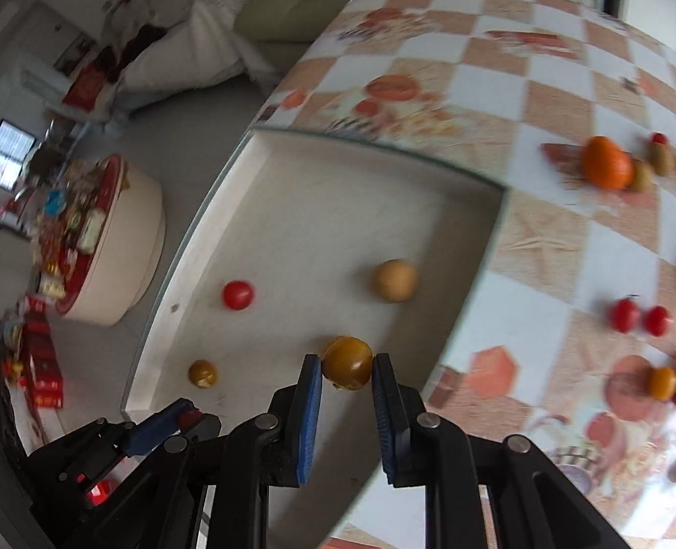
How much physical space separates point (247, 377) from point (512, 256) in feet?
0.637

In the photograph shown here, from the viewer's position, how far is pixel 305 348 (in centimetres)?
19.0

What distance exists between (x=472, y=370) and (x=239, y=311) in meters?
0.166

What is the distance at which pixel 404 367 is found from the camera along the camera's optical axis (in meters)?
0.165

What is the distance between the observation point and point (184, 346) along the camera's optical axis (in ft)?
0.765

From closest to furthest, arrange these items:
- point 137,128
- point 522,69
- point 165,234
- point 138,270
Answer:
point 522,69 → point 138,270 → point 165,234 → point 137,128

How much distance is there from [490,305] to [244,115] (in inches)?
55.52

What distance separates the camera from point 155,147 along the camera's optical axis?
153.0 cm

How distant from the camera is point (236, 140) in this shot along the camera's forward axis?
1.181 metres

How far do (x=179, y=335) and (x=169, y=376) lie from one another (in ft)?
0.134

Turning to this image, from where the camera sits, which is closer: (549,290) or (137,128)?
(549,290)

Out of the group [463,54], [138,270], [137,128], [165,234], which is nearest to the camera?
[463,54]

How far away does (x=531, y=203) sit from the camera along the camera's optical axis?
0.165 metres

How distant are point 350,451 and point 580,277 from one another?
0.178 m

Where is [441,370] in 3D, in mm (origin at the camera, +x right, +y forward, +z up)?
(60, 161, -55)

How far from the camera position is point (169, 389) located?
0.754 feet

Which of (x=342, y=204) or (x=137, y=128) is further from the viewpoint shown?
(x=137, y=128)

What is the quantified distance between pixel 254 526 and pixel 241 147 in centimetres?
25.2

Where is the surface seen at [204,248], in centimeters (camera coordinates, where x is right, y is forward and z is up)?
(-11.4, 23.9, 2.3)

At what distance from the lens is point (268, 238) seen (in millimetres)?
228

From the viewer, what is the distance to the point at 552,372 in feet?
0.443

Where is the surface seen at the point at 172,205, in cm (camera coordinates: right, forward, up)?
(-77.8, 124.9, 33.4)
